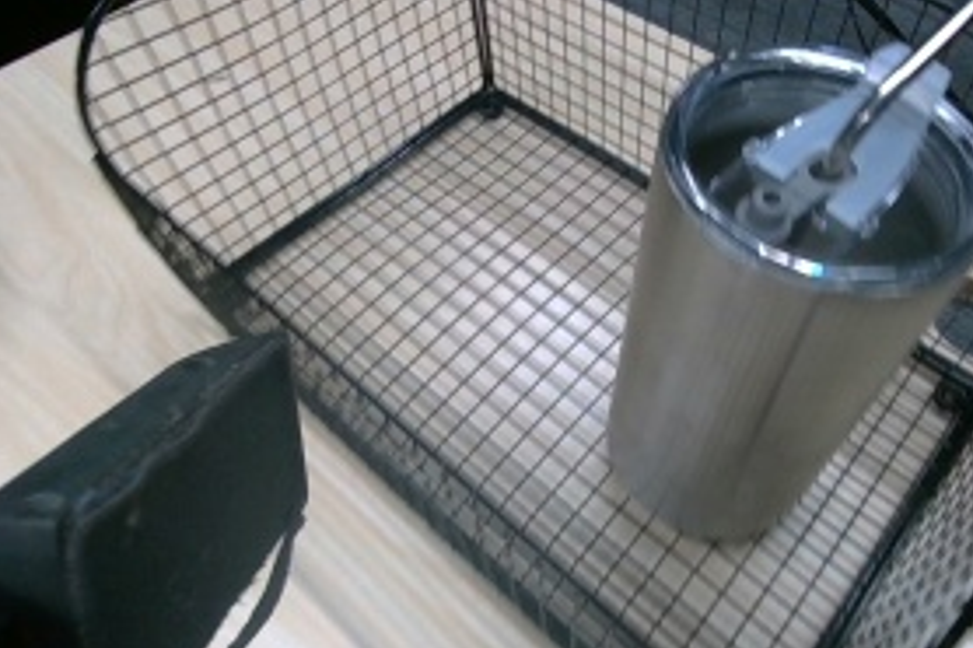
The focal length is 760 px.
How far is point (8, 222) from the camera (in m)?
0.400
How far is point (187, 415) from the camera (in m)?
0.062
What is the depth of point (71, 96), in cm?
45.6
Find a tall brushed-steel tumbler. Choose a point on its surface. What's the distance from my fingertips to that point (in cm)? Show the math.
Where the fingertips would meet: at (660, 348), depth ≈ 11.2 cm
Tall brushed-steel tumbler: at (785, 306), depth ≈ 17.8 cm
Forward = object depth - fingertip depth = 17.8 - 11.2 = 6.6 cm
Right of the fingertips ≈ 3.5 cm
Down from the fingertips ≈ -0.6 cm
Distance = √(forward² + right² + down²) = √(6.6² + 3.5² + (-0.6)²) = 7.5 cm
